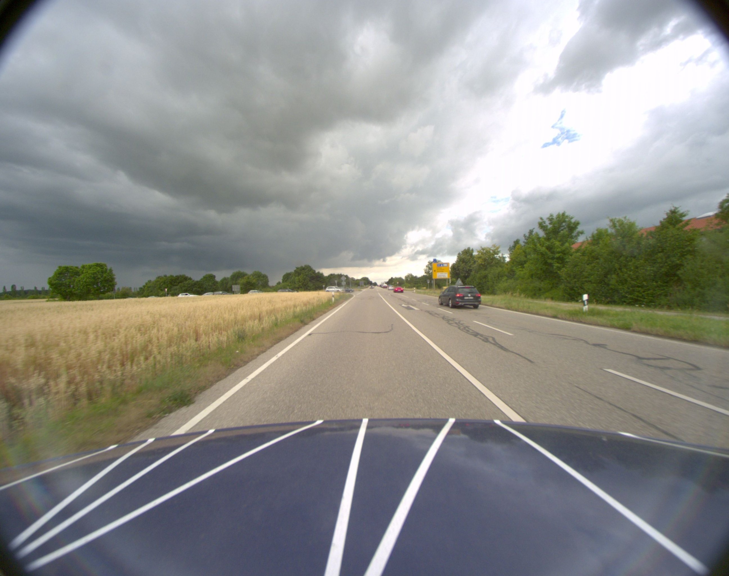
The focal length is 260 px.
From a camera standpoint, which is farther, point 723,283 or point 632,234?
point 632,234

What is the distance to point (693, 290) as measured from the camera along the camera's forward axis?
12767mm

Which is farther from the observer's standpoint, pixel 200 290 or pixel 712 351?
pixel 200 290

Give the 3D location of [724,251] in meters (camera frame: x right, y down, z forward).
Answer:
(17.53, -1.91, 12.51)

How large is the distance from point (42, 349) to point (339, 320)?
899 centimetres

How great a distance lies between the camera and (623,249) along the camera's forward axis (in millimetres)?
17115

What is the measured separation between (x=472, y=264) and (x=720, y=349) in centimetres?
4076

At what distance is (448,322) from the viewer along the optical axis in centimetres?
1118

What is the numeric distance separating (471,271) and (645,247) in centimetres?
3139

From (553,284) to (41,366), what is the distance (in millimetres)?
30712

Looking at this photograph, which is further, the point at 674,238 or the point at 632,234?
the point at 632,234

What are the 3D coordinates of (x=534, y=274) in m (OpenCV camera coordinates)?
(17.11, -1.67, 25.93)

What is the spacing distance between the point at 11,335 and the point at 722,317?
23650 millimetres

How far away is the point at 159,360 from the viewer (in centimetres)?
479

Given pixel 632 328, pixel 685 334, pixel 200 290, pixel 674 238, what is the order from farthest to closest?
pixel 200 290, pixel 674 238, pixel 632 328, pixel 685 334

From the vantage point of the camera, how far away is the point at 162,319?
22.1 feet

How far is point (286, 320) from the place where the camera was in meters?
10.5

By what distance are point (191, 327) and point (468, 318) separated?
11.4 meters

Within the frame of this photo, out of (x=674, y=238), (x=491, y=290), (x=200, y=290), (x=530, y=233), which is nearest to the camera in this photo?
(x=674, y=238)

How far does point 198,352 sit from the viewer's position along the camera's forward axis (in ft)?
18.6

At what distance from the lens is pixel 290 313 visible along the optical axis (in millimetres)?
12611

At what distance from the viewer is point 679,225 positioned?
16808 mm

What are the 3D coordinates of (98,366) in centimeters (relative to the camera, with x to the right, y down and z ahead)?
(-421, 118, 403)
